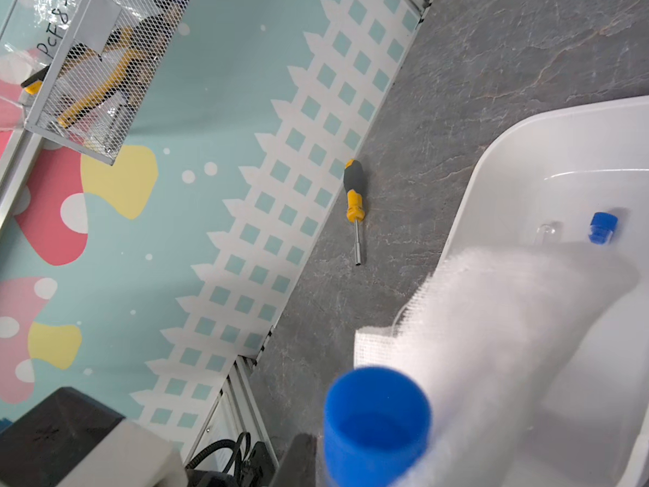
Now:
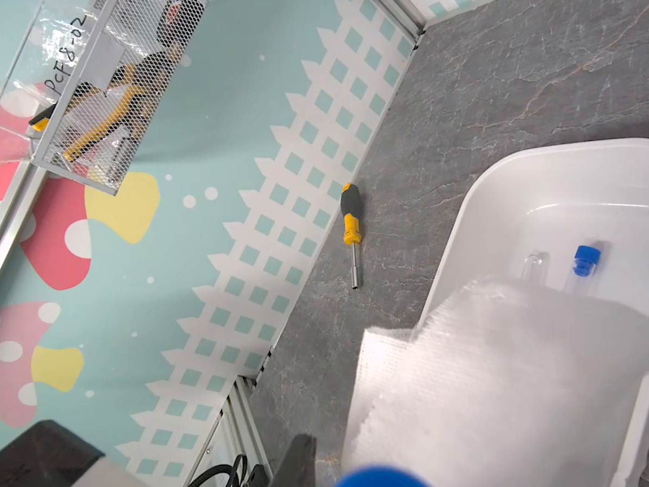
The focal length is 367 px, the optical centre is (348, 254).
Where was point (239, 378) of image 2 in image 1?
[239, 357]
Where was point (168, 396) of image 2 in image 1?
[167, 374]
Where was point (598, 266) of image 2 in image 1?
[615, 233]
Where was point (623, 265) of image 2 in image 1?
[642, 231]
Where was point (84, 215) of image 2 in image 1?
[80, 189]
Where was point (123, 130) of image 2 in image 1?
[120, 97]
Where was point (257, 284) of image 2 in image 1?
[258, 263]
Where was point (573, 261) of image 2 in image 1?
[589, 229]
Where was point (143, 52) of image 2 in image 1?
[140, 14]
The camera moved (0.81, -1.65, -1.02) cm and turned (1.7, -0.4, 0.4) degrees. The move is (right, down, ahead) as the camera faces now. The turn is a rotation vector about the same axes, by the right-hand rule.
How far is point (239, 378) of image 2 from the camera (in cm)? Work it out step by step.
Same point in image 1: (239, 357)
Lens distortion: small, but non-square pixels can throw off triangulation
Depth ≈ 72.9 cm
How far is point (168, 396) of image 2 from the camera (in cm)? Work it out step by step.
Same point in image 1: (167, 374)
Lens distortion: small, but non-square pixels can throw off triangulation
Depth ≈ 67.9 cm
